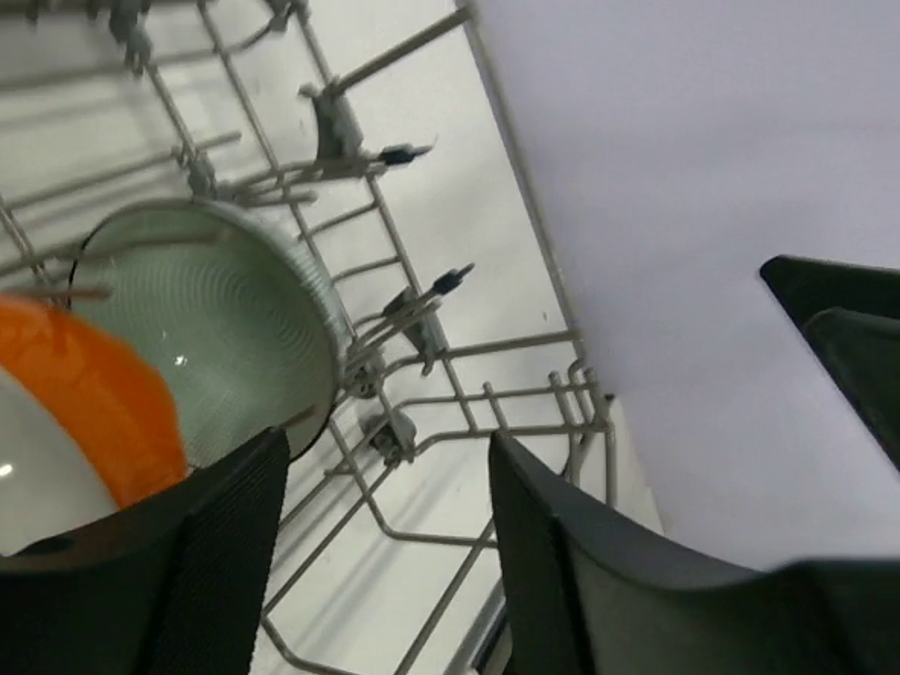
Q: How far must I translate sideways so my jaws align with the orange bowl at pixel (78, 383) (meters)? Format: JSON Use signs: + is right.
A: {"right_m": -0.075}
